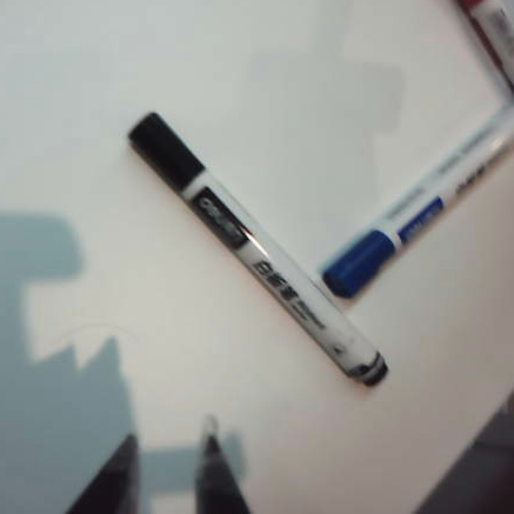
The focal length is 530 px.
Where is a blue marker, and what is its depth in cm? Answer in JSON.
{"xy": [452, 177], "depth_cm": 24.3}
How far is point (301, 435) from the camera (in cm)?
22.0
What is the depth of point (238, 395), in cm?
21.6
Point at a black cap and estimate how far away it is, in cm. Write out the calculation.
Location: (154, 140)
Edges: (139, 123), (191, 181)
Size in the image = √((191 − 139)² + (181 − 123)²) = 78 px
Physical size ≈ 3.0 cm
Distance = focal length × physical size ÷ size in the image = 530 × 3.0 ÷ 78 = 20.4 cm
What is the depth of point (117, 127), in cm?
21.7
